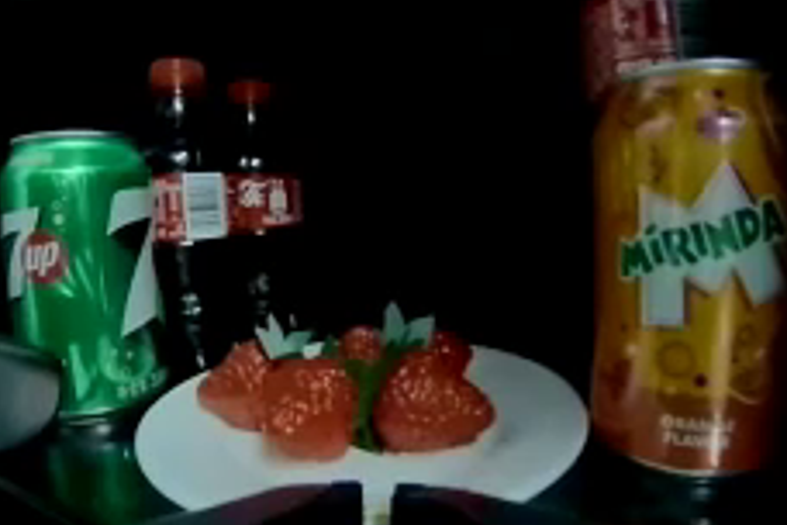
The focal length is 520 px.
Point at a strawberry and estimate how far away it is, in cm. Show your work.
Position in the image: (429, 412)
Endpoints: (396, 452), (460, 375)
Apparent size = √((460 - 396)² + (452 - 375)²) = 100 px
Actual size ≈ 2.8 cm
Distance = focal length × actual size / apparent size = 520 × 2.8 / 100 = 14.6 cm
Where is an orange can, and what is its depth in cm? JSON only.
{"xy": [692, 146], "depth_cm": 11.5}
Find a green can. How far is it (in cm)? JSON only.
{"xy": [70, 191], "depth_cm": 17.8}
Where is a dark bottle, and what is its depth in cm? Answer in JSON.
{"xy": [184, 170], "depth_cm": 24.1}
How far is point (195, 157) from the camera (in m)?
0.25
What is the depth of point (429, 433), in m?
0.14
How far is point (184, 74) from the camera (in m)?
0.25
